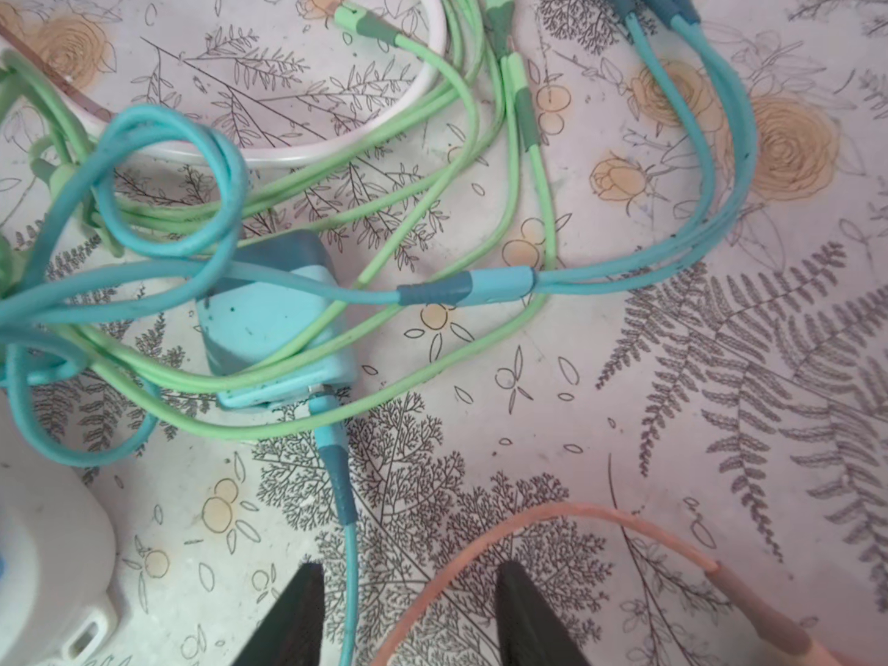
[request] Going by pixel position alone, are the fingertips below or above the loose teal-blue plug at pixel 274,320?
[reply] Below
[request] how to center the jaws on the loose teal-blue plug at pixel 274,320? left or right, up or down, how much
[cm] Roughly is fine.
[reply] Left by 4 cm, then up by 4 cm
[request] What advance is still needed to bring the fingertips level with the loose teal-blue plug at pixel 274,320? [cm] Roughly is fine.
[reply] Approx. 5 cm
